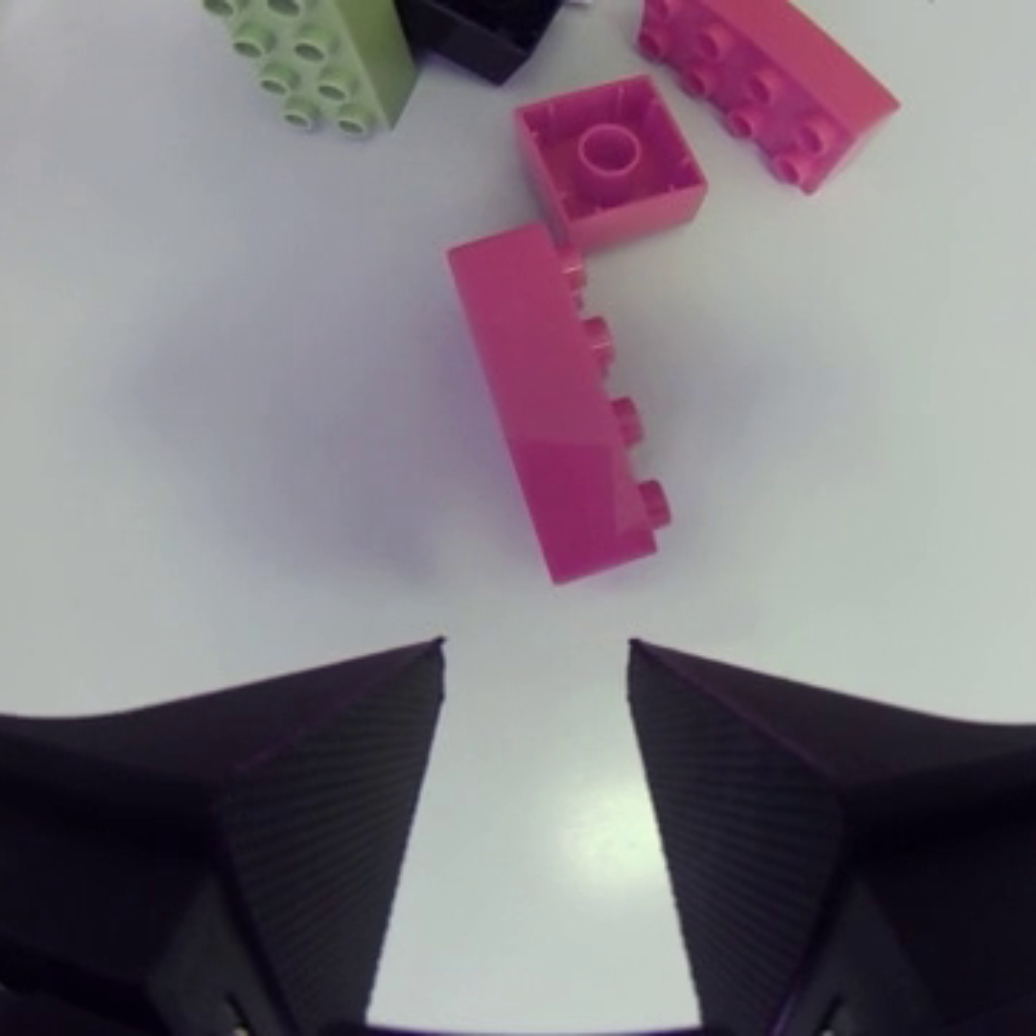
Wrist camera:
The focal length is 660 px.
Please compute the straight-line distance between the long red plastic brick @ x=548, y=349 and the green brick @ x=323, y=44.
3.1 in
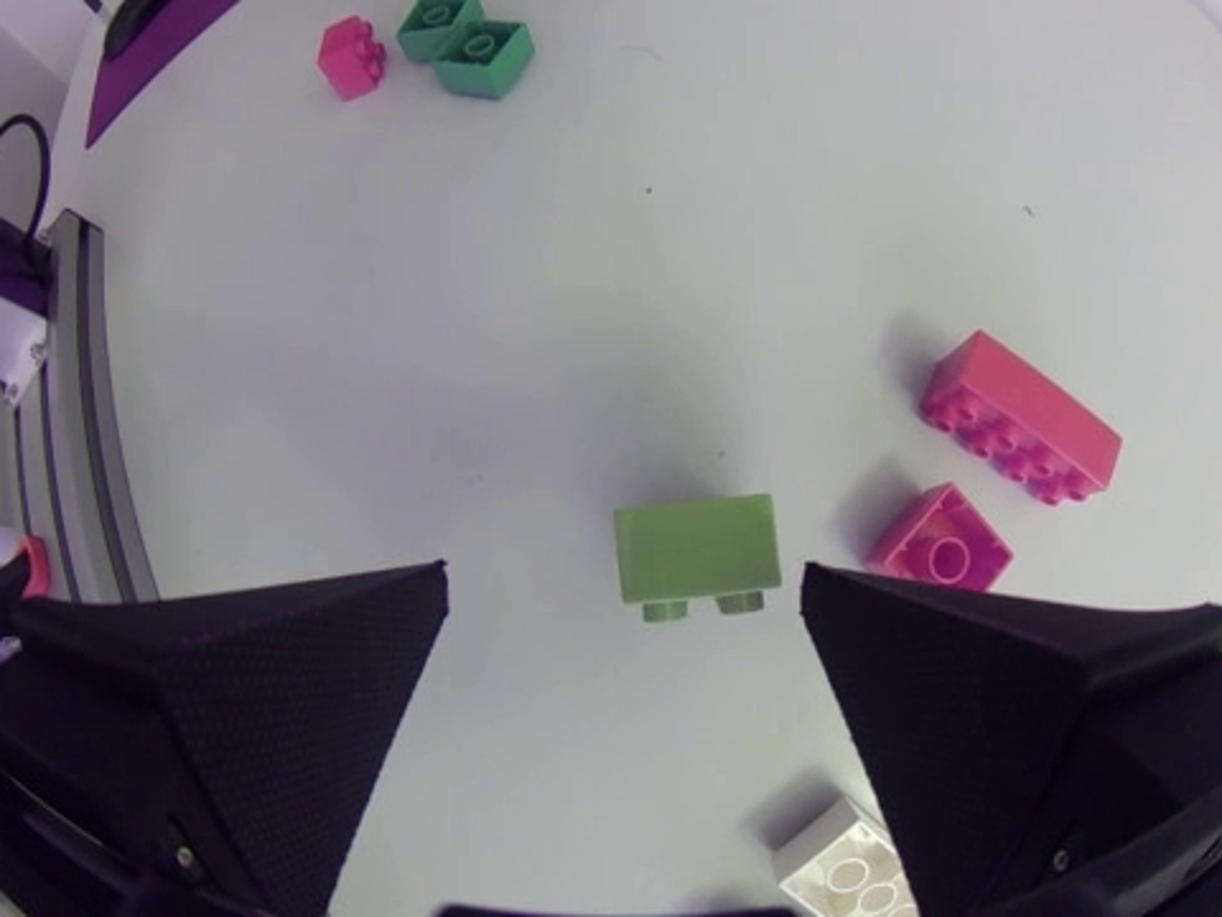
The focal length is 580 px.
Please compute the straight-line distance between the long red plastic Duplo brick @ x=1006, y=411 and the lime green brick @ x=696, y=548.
4.0 in
